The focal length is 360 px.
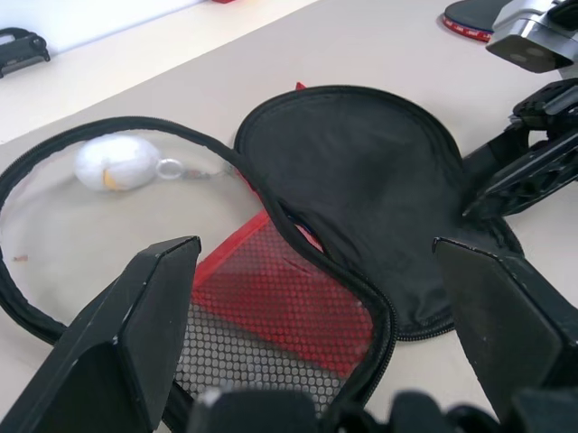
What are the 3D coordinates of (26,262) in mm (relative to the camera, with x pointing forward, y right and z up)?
(196, -146, -26)

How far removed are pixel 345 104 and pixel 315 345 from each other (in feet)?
0.744

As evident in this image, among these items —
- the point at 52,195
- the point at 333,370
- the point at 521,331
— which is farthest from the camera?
the point at 52,195

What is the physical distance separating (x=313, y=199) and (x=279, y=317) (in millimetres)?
95

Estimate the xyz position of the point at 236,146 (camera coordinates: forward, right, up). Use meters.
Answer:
(0.271, -0.041, 0.054)

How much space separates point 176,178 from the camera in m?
0.248

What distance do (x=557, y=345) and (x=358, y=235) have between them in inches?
6.63

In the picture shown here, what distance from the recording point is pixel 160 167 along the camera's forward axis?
0.249 metres

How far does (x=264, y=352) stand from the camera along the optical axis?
0.163 metres

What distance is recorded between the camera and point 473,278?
0.084 m

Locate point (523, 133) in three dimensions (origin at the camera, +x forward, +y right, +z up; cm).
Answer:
(24.4, 16.0, 5.8)

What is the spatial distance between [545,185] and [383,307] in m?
0.131

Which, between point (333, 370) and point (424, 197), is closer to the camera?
point (333, 370)

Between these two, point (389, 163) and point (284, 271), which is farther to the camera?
point (389, 163)

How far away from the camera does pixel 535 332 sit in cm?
6.3

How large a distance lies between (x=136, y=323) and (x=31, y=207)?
8.25 inches

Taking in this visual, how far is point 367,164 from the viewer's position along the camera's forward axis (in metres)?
0.271

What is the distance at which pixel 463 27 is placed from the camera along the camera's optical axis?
470 mm

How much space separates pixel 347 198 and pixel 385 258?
0.176ft

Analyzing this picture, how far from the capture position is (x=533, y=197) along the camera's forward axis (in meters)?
0.216

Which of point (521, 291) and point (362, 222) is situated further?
point (362, 222)

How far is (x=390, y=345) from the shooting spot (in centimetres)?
16.1

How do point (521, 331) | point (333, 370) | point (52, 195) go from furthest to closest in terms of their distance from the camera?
point (52, 195) → point (333, 370) → point (521, 331)
